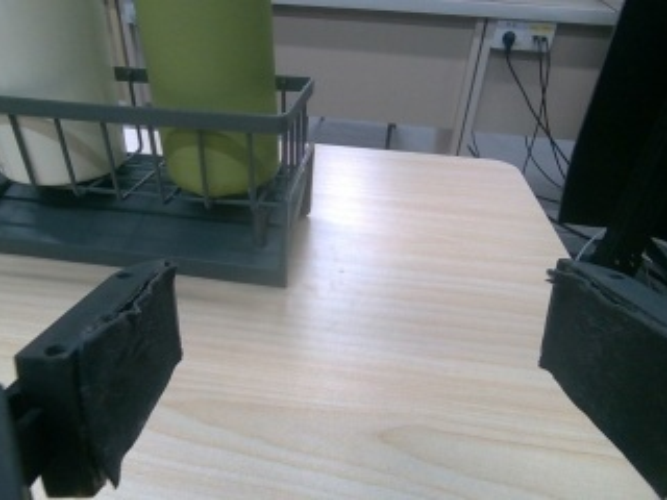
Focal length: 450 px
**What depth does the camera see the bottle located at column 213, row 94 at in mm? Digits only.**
230

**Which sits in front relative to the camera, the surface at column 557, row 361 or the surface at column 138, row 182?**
surface at column 557, row 361

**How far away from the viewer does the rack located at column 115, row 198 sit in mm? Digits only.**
298

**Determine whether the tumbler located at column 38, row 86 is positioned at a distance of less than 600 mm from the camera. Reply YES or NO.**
YES

